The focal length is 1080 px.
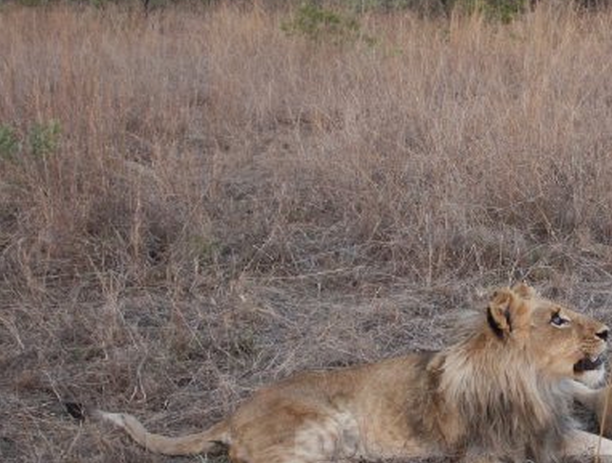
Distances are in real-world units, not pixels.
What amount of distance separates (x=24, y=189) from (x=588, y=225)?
3.05m

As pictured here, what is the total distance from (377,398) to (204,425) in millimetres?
681

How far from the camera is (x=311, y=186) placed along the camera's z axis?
243 inches

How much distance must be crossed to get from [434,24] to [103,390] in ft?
22.2

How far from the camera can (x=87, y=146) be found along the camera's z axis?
6.69 m

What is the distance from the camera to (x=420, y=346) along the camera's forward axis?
14.6 feet

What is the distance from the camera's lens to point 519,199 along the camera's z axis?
5586 millimetres

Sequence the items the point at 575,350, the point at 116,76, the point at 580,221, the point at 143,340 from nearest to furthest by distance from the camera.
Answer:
the point at 575,350
the point at 143,340
the point at 580,221
the point at 116,76

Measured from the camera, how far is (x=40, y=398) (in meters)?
4.09

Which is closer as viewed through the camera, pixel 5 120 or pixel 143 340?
pixel 143 340

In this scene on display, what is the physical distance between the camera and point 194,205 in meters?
5.82

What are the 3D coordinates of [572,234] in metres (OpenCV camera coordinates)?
(1.34, 0.02, 5.36)

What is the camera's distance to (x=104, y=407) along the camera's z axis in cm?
406

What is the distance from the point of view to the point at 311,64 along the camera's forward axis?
9.29 meters

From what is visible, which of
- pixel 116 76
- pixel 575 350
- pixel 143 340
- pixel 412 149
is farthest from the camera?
pixel 116 76

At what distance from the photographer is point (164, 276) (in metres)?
5.26

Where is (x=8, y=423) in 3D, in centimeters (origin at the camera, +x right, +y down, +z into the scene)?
(-102, 66, 385)

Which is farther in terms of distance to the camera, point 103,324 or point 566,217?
point 566,217

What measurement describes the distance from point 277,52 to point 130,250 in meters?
4.74

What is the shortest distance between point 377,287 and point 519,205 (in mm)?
1018

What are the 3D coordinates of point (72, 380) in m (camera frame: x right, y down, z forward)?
(-0.89, 0.57, 4.22)

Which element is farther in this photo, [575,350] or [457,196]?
[457,196]

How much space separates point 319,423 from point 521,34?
6210 mm
